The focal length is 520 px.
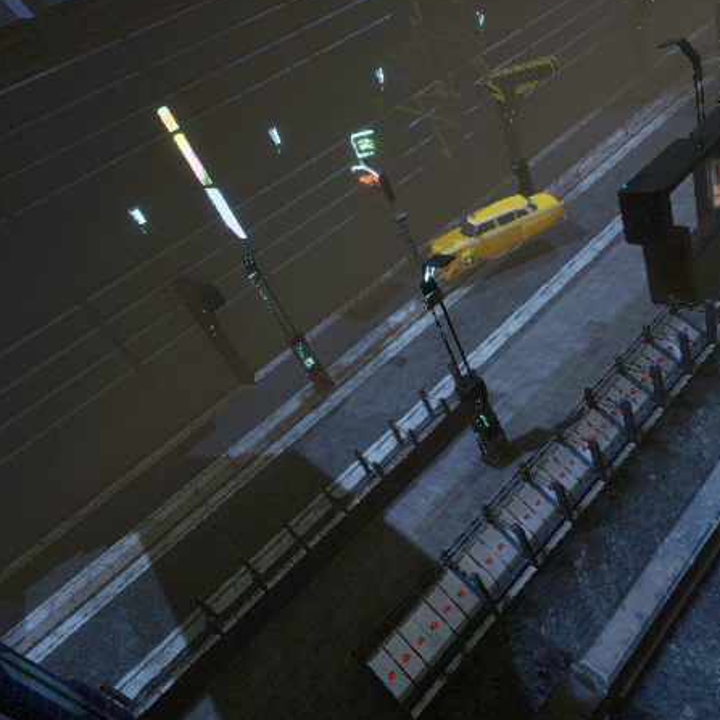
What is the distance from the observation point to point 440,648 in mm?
9130

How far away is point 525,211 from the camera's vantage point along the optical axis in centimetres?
1862

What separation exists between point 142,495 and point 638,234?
56.6 ft

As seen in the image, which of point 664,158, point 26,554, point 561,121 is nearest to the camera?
point 664,158

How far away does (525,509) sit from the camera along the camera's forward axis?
10261 mm

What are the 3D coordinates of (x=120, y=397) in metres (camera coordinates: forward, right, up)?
(18.95, -8.57, -1.35)

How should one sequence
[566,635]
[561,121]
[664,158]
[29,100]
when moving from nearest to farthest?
1. [566,635]
2. [664,158]
3. [29,100]
4. [561,121]

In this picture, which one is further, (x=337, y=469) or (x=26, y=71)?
(x=26, y=71)

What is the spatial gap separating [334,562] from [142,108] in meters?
15.5

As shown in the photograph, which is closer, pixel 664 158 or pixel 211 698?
pixel 211 698

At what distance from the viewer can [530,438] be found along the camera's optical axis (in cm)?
1241

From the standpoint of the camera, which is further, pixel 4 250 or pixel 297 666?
pixel 4 250

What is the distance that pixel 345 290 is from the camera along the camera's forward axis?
76.8ft

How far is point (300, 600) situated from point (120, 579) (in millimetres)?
6515

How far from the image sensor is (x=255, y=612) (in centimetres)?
1131

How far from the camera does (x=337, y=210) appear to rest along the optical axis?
867 inches

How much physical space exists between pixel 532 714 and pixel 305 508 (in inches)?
283

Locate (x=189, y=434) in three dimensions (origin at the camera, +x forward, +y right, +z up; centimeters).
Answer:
(2004, -648, -286)

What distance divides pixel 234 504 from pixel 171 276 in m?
8.83

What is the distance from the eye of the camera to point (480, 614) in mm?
9416

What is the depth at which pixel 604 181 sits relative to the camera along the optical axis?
21.8 meters

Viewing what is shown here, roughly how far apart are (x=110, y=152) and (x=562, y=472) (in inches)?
654

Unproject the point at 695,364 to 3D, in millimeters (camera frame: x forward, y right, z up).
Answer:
(11911, 8006, -125)
